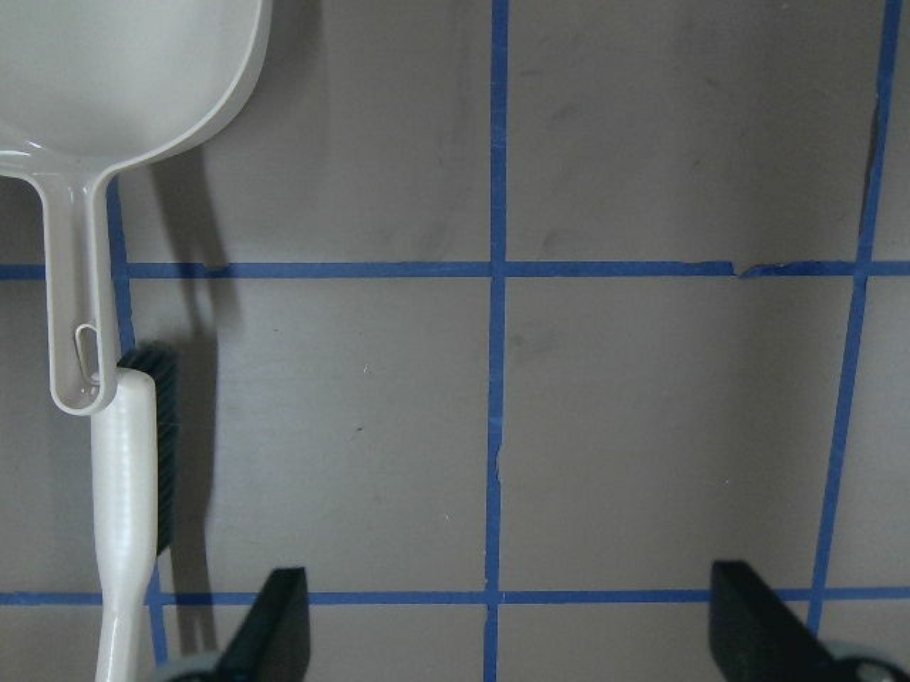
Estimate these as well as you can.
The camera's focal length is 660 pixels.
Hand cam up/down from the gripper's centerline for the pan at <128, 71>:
up
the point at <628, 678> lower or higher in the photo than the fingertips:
lower
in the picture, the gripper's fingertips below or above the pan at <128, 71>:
below
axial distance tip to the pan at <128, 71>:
10.0 inches
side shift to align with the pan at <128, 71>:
8.4 inches to the left
